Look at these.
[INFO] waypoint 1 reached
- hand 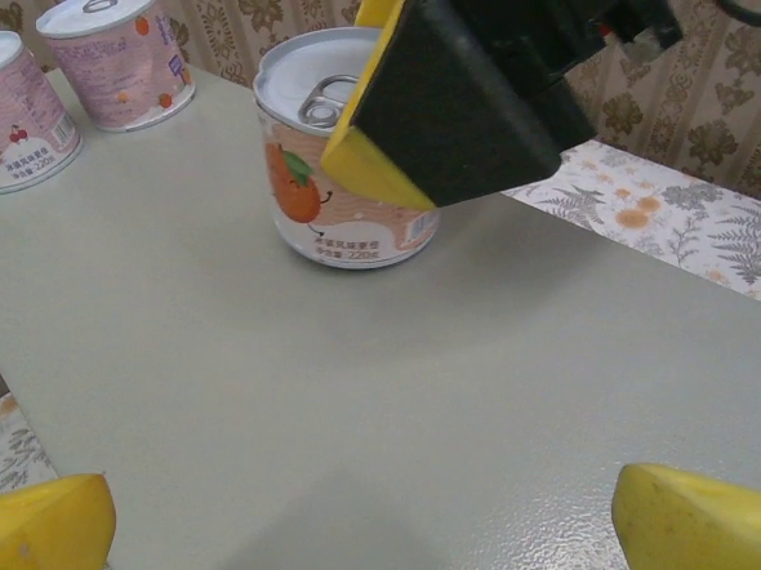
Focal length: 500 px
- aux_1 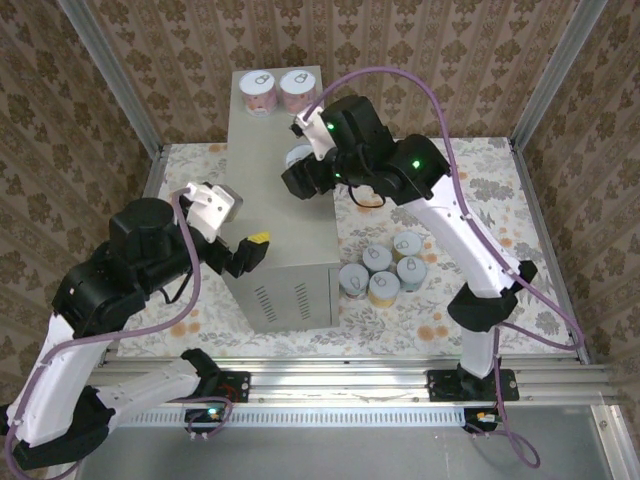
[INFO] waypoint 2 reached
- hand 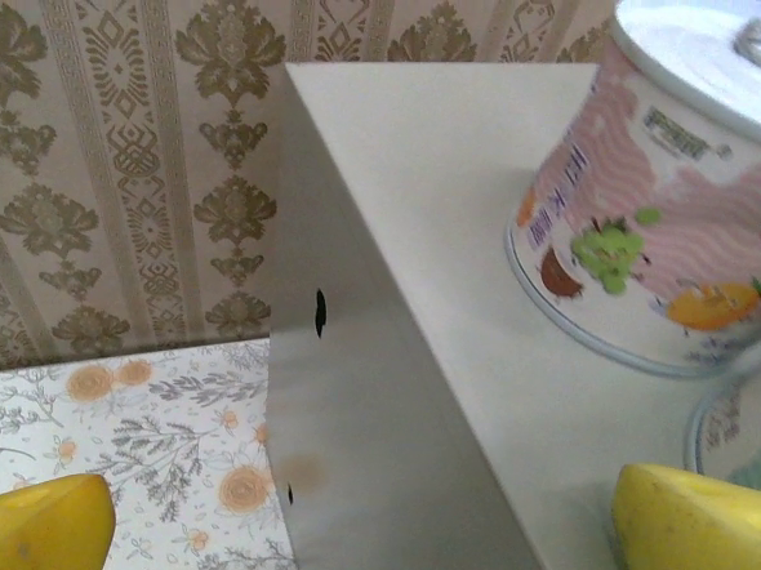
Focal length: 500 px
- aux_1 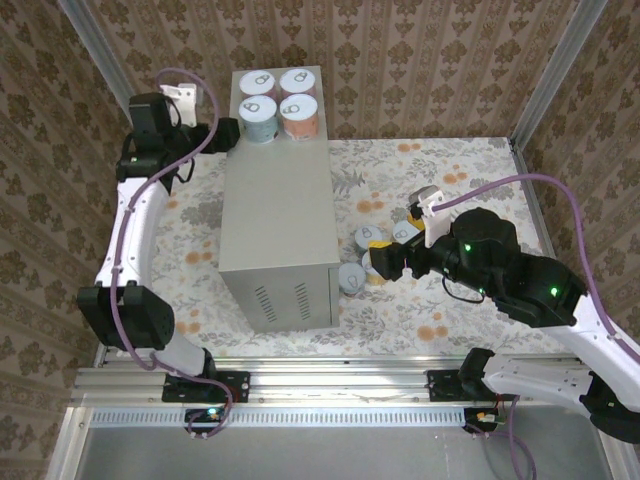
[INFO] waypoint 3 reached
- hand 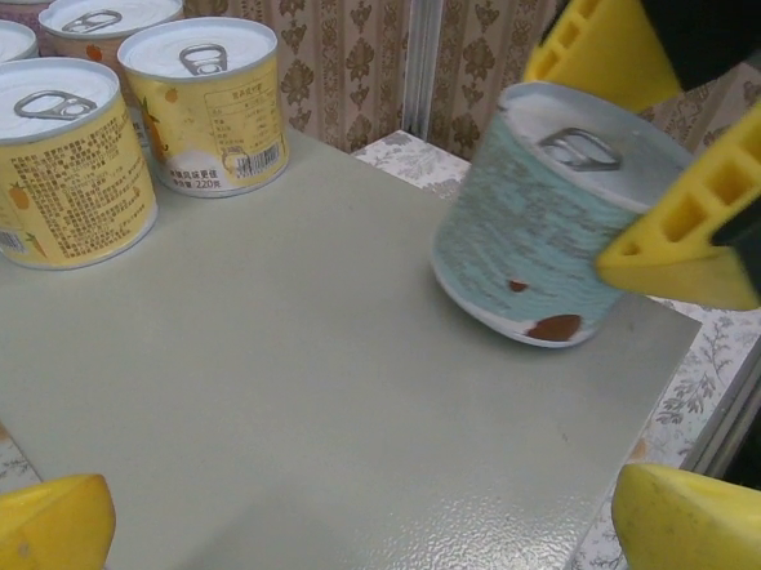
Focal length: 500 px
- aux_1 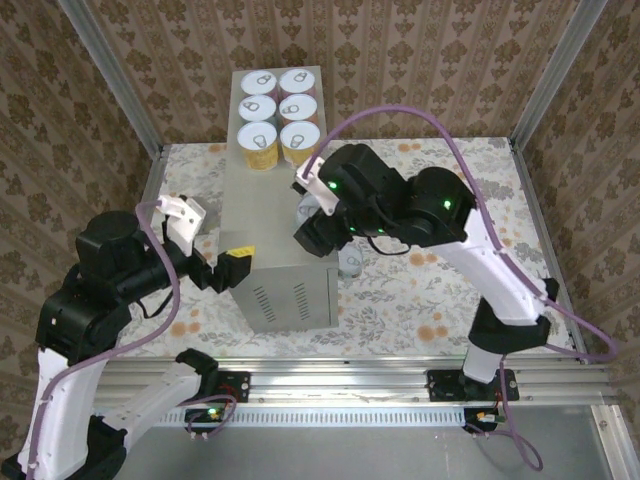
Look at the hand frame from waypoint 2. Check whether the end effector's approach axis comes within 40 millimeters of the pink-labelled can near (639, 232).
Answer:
No.
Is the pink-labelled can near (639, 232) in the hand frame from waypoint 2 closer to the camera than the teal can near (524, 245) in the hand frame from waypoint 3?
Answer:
Yes.
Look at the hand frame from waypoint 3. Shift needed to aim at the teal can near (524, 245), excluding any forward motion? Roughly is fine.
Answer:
Right by 51 millimeters, up by 22 millimeters.
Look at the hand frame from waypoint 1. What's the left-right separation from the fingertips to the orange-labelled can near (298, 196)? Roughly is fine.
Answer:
Left by 22 millimeters.
